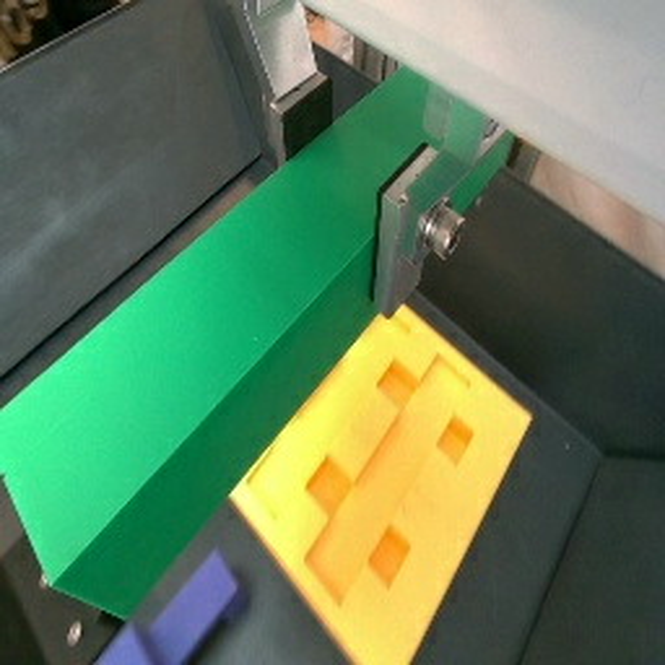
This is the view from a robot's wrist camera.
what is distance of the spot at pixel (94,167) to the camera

19.8 in

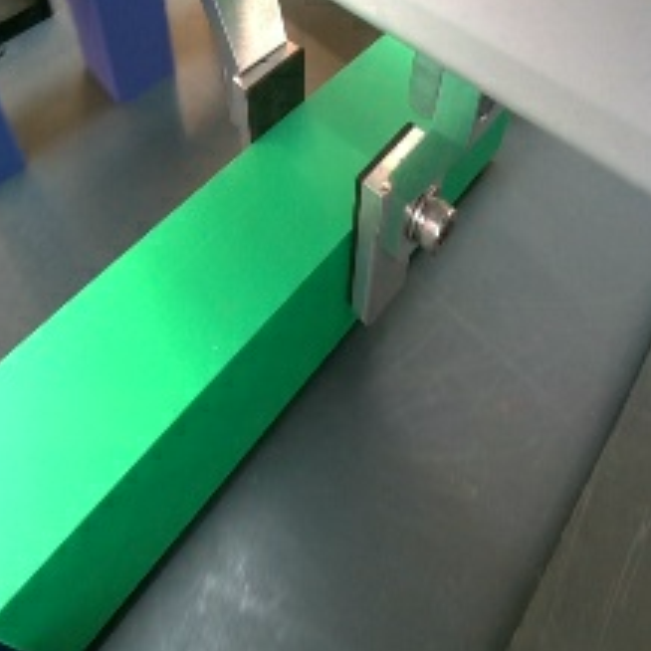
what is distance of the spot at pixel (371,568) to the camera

4.9 in

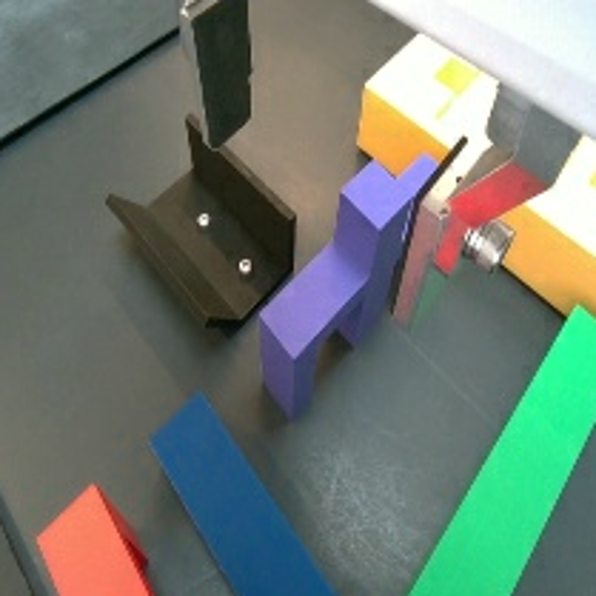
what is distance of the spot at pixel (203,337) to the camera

12.9 in

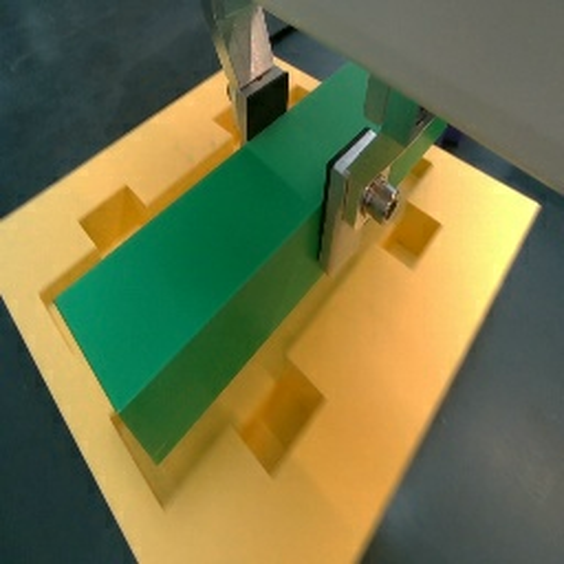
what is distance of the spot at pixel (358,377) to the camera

5.8 in

